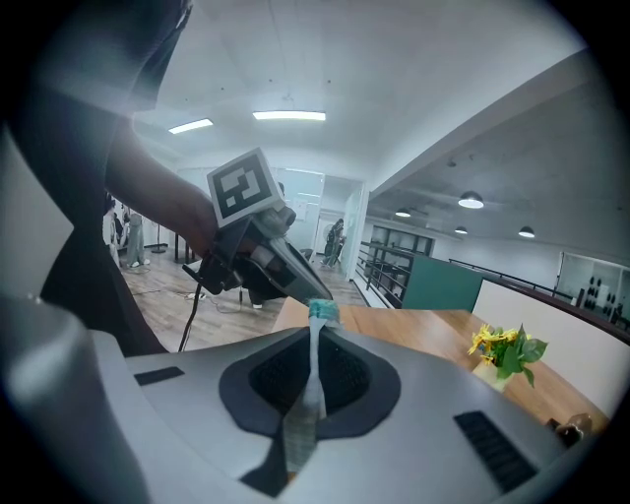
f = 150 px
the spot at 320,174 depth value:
303.0 centimeters
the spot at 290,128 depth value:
251.8 centimeters
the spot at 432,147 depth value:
111.6 centimeters
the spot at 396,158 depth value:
195.3 centimeters
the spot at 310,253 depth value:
295.8 centimeters
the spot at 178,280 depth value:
190.7 centimeters
